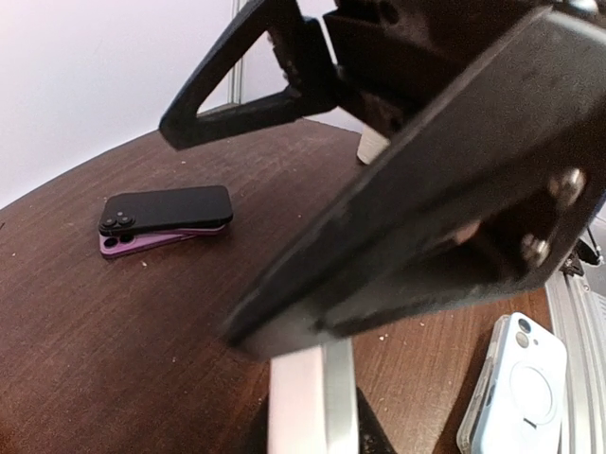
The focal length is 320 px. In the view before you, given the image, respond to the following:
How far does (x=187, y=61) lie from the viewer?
0.590 metres

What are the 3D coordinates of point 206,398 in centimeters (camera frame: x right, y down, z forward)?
(-7.2, 11.1, 19.2)

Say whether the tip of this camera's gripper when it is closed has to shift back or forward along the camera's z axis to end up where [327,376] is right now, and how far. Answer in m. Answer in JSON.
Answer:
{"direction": "back", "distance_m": 0.027}

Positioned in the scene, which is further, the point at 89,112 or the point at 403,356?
the point at 89,112

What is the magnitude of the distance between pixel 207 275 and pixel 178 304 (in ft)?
0.137

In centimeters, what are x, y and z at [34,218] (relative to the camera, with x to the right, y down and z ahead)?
(-35.9, -2.4, 30.6)

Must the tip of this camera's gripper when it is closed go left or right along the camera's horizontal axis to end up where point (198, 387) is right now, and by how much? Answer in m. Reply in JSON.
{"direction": "left", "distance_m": 0.080}

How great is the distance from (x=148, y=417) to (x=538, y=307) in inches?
15.42

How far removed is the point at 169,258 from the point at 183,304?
0.201 ft

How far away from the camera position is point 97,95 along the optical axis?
1.408 feet

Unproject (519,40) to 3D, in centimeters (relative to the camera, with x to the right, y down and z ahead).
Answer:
(2.9, -2.8, 3.2)

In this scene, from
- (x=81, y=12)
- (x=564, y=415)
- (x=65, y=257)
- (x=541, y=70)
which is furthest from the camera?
(x=81, y=12)

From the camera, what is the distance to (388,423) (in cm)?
19.3

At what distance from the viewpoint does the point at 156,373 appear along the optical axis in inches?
7.85

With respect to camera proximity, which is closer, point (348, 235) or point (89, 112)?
point (348, 235)

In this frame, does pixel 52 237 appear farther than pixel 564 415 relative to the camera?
Yes

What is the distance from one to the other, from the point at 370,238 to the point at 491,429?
0.198 m

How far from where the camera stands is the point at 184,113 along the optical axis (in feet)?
0.363

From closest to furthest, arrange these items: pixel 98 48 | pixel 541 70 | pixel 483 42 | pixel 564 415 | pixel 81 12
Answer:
pixel 541 70 < pixel 483 42 < pixel 564 415 < pixel 81 12 < pixel 98 48

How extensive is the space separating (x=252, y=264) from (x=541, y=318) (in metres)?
0.319

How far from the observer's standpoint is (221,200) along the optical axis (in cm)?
34.3

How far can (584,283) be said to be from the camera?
333mm

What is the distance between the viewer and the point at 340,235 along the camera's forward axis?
1.74 inches

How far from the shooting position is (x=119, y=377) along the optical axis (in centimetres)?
18.8

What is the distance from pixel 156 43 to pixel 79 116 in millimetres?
213

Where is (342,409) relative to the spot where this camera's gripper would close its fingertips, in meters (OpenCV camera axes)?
(0.006, -0.016, -0.031)

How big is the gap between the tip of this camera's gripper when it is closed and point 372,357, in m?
0.157
